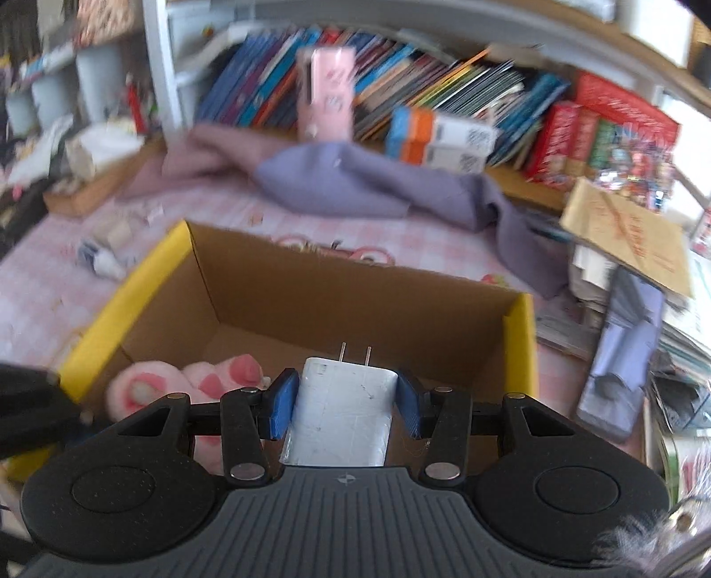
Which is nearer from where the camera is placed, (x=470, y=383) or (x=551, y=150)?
(x=470, y=383)

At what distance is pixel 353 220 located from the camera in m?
0.420

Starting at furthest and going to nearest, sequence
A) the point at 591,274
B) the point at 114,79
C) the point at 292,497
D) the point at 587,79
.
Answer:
the point at 114,79 → the point at 587,79 → the point at 591,274 → the point at 292,497

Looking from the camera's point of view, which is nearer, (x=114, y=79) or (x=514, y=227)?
(x=514, y=227)

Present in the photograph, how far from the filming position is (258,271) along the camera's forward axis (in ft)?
0.762

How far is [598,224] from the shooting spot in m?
0.281

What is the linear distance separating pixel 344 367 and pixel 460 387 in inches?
6.55

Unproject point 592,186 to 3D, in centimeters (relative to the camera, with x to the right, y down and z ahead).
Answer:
(31.9, -14.1, 32.2)

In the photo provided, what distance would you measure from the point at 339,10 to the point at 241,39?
0.682ft

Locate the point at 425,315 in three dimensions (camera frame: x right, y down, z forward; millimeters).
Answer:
(53, 13, 212)

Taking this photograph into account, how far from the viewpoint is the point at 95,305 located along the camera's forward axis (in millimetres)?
312

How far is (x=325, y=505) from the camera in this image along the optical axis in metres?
0.048

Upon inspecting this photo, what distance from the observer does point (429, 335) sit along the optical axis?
22.5 centimetres

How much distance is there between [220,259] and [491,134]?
391 mm

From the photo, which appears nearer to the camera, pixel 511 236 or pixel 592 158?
pixel 511 236

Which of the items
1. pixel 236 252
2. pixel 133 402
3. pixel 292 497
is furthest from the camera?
pixel 236 252

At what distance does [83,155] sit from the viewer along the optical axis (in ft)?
1.272

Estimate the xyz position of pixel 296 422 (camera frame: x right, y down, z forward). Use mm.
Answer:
(-18, 46, 115)

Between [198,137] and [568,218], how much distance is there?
527mm

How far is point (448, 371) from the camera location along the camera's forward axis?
24.8cm

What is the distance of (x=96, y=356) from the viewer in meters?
0.154

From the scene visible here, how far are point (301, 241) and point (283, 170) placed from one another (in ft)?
0.324

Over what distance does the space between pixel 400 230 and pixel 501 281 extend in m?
0.140
